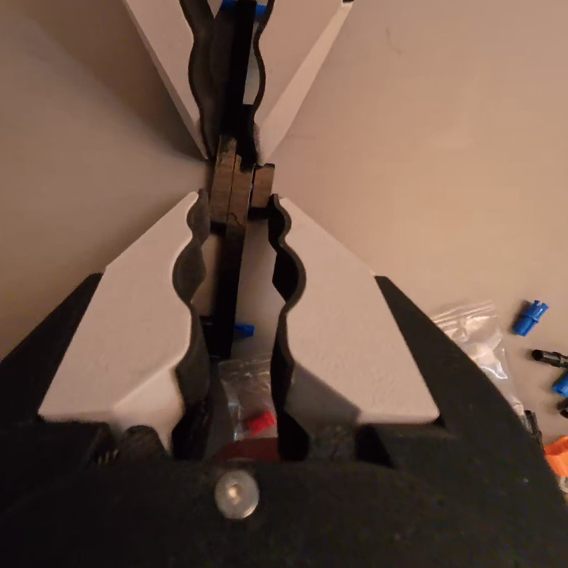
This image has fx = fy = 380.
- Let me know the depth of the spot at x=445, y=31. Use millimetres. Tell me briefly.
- Somewhere near 169 mm.
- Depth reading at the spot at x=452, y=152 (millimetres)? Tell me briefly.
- It's about 169 mm away.
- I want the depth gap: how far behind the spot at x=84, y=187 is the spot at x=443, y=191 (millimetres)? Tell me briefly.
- 28 mm.
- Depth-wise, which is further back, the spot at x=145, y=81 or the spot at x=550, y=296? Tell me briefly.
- I'd go with the spot at x=550, y=296.
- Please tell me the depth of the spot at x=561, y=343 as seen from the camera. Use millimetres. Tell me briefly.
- Close to 176 mm.
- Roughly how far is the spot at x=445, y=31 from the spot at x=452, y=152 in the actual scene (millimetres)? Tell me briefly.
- My estimate is 59 mm.
